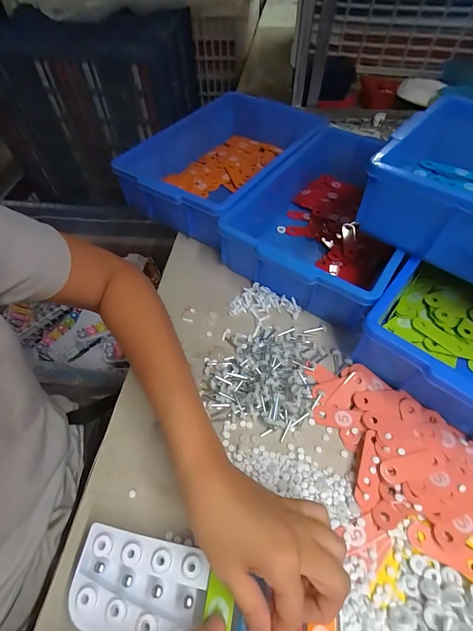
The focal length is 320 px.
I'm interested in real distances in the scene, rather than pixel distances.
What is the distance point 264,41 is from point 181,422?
4.171 ft

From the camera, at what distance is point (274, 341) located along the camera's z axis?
0.445 meters

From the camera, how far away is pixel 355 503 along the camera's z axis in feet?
1.080

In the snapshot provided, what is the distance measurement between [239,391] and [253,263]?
0.593 ft

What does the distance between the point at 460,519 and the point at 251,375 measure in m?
0.253

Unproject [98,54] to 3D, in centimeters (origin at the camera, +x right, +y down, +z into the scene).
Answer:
(-39.4, -74.5, 89.8)

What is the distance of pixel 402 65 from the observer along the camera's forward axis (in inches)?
36.36

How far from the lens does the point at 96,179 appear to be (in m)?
1.094

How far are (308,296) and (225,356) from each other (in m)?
0.146

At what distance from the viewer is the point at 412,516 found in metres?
0.319

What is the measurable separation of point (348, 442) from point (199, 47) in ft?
4.447

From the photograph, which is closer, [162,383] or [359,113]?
[162,383]

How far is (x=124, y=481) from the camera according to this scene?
0.343m

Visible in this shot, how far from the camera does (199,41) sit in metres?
1.108

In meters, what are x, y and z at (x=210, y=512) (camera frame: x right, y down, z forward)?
(-0.020, 0.151, 0.240)

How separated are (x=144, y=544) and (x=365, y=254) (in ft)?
1.549

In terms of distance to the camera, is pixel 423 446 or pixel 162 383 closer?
pixel 162 383

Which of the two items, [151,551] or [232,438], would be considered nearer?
[151,551]

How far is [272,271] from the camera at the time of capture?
440 millimetres

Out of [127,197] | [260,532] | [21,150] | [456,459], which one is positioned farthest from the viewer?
[21,150]

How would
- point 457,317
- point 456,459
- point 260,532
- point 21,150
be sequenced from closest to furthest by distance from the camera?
point 260,532
point 456,459
point 457,317
point 21,150

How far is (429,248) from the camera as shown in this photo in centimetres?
38.5

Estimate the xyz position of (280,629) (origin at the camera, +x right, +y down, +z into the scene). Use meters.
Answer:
(0.031, 0.225, 0.226)
